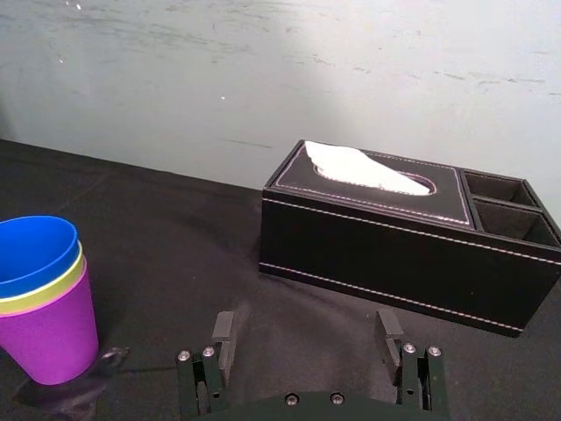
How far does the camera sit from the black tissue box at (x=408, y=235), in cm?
27.3 centimetres.
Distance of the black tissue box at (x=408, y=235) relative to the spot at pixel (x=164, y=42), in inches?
24.8 inches.
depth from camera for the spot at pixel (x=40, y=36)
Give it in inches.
29.5 inches.
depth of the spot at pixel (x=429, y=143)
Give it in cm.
62.0 centimetres.
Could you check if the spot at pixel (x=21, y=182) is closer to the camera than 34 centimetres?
Nope.
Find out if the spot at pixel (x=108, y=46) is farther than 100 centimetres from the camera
Nope.
